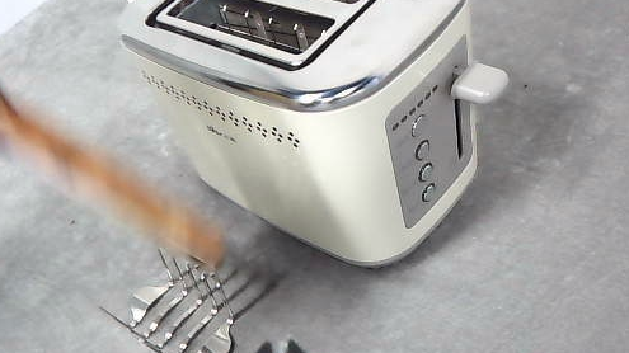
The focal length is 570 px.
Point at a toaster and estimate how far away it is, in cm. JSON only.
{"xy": [309, 95], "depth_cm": 31.9}
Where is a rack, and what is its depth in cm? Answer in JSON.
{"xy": [186, 311], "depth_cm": 48.0}
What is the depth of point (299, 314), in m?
0.446
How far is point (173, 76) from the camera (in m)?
0.401
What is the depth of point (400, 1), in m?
0.341
